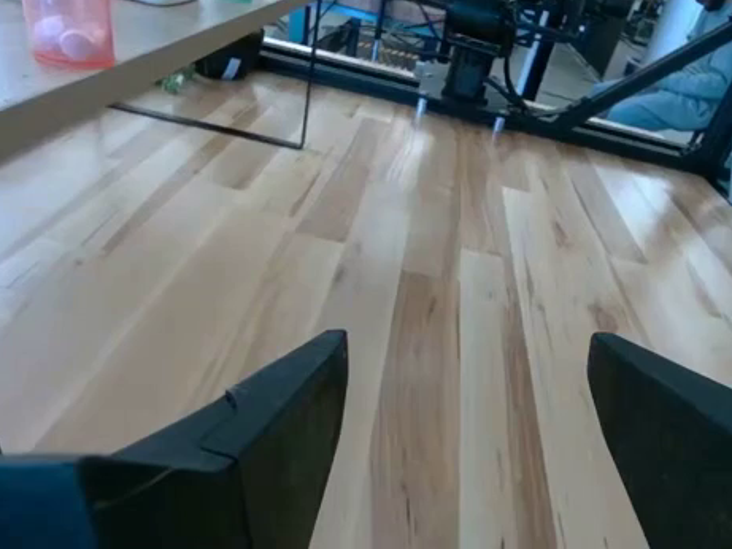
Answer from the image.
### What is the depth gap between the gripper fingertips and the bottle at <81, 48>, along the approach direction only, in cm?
7.2 centimetres

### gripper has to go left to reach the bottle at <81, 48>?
yes

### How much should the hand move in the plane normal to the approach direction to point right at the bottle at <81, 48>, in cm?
11.8 centimetres left / 6.5 centimetres up

